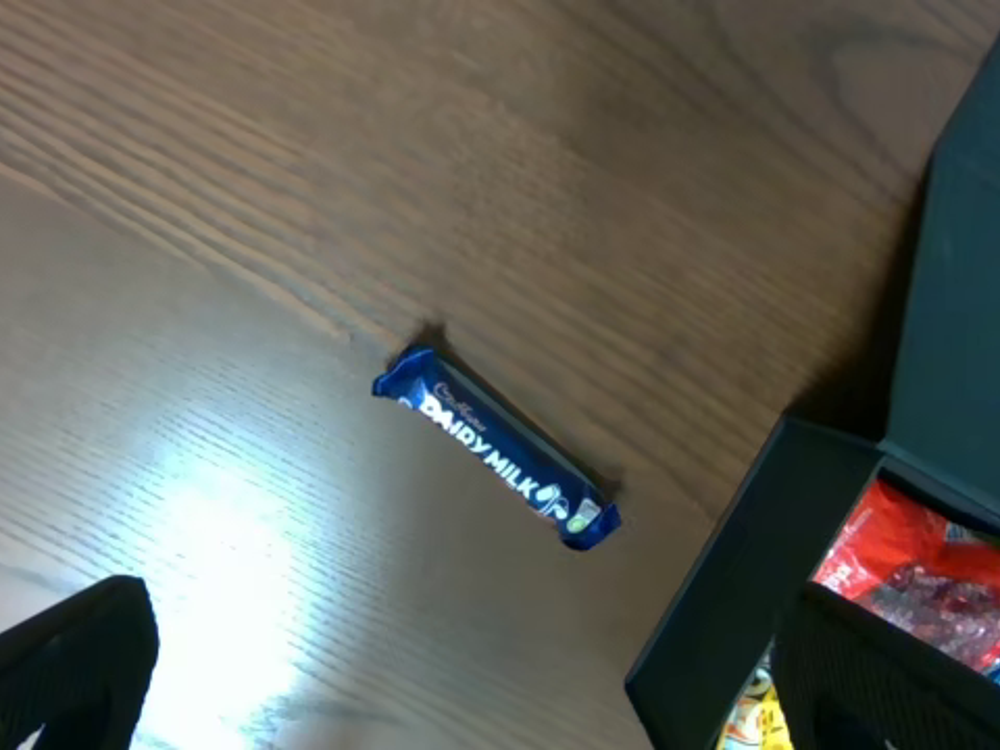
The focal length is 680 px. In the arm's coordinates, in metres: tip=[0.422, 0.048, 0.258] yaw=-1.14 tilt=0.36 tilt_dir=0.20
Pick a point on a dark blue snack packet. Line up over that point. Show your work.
Dark blue snack packet: pixel (423, 382)
Going straight down, the gripper lands at: (415, 395)
Gap right in the image ~ 0.004 m
Gap up in the image ~ 0.007 m
Image right, in the arm's axes = (cos(yaw), sin(yaw)) = (cos(-1.14), sin(-1.14)) = (0.418, -0.909)
Image up, in the arm's axes = (-sin(yaw), cos(yaw)) = (0.909, 0.418)
Move = gap right * image right + gap up * image up = 0.004 * (0.418, -0.909) + 0.007 * (0.909, 0.418) = (0.008, -0.001) m
New position = tip + move = (0.422, 0.048) + (0.008, -0.001) = (0.430, 0.047) m
Length of the move = sqrt(0.008**2 + (-0.001)**2) = 0.008 m
Lined up before the move (within 0.02 m)? 0.008 < 0.02, so yes
